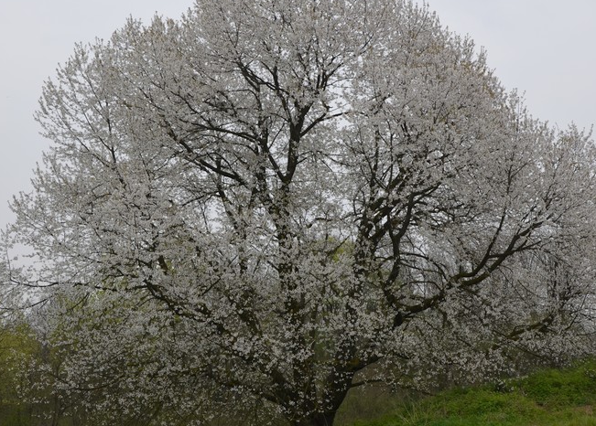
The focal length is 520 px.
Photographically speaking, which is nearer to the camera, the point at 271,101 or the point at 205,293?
the point at 205,293

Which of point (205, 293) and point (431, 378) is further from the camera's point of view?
point (431, 378)

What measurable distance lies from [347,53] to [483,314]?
24.8 ft

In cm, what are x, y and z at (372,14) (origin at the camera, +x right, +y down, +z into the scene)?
(193, -517, 1343)

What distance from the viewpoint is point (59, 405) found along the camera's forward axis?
17776mm

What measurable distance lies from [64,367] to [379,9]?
11.7m

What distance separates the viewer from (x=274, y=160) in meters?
13.5

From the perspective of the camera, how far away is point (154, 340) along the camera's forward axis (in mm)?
12375

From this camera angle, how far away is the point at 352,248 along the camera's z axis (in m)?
12.6

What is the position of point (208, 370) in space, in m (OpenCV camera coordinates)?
(-2.11, 3.71, 12.41)

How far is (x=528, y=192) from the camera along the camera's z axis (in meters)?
11.7

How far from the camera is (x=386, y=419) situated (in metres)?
12.9

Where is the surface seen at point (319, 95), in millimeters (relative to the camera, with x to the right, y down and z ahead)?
(539, -2875, 12697)

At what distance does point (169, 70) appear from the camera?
12.5 meters

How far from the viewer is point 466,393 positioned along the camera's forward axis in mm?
12456

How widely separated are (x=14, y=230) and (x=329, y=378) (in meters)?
8.23

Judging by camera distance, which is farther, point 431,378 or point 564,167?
point 431,378

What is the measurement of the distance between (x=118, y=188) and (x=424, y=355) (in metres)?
8.13

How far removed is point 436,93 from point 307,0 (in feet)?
13.6

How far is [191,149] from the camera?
1339cm

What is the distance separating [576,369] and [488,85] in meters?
7.89
